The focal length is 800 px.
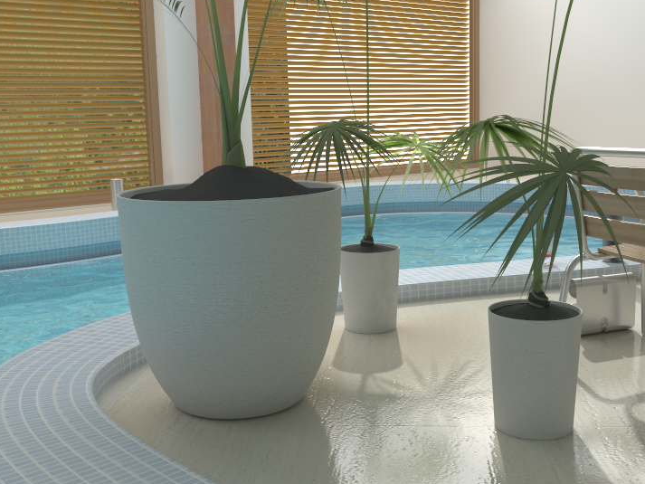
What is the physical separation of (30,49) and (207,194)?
659cm

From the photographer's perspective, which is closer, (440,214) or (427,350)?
(427,350)

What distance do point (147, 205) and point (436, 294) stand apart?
1904 millimetres

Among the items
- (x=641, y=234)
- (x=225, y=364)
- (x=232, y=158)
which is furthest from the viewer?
(x=641, y=234)

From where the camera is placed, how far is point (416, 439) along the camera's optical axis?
2.13 meters

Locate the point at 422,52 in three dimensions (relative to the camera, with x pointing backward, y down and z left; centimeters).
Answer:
(-1152, -274, -145)

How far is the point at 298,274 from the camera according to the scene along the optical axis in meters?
2.17

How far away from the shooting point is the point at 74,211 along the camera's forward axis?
779cm

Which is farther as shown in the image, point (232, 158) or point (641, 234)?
point (641, 234)

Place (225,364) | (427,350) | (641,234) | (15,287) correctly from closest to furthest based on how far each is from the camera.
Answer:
(225,364), (641,234), (427,350), (15,287)

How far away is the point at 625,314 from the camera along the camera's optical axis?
3078mm

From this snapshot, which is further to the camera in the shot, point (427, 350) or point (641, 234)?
point (427, 350)

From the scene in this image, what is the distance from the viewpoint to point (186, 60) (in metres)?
8.58

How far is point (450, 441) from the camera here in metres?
2.11

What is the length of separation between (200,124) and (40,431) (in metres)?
6.97

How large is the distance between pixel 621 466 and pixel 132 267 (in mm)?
1364

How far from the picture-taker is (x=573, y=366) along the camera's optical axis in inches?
82.4

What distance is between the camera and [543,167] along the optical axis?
1781 mm

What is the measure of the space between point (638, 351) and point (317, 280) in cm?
131

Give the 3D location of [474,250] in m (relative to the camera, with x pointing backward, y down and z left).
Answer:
(-6.49, 0.07, -1.23)

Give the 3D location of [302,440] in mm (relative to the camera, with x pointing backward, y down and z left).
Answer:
(-2146, 528, 53)

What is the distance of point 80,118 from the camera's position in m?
8.38

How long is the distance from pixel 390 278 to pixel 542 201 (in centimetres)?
145
